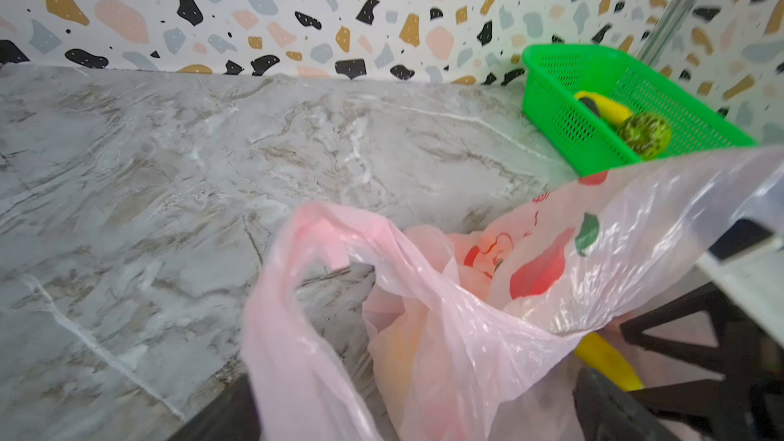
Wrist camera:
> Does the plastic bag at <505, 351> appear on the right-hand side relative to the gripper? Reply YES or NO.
YES.
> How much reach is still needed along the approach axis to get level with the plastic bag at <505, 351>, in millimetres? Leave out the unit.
48
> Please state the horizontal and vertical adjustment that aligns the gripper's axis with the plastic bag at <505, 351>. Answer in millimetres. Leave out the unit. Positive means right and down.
[41, 42]
